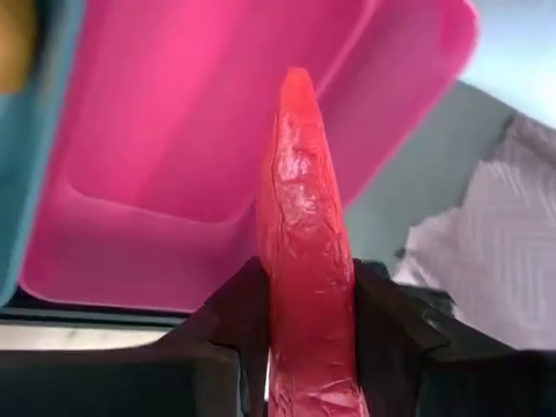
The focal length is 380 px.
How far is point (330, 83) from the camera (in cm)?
20.8
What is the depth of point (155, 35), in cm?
17.1
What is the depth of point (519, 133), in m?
1.620
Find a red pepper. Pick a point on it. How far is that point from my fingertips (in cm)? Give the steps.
Where the fingertips would meet: at (307, 278), depth: about 11.0 cm
Red pepper: at (304, 238), depth: about 9.1 cm
Ahead = object depth - fingertip depth = 9.1 - 11.0 = -1.9 cm
Right of the fingertips: about -0.2 cm
Down from the fingertips: about -1.3 cm
Distance = sqrt(ahead^2 + right^2 + down^2) = sqrt((-1.9)^2 + (-0.2)^2 + (-1.3)^2) = 2.3 cm
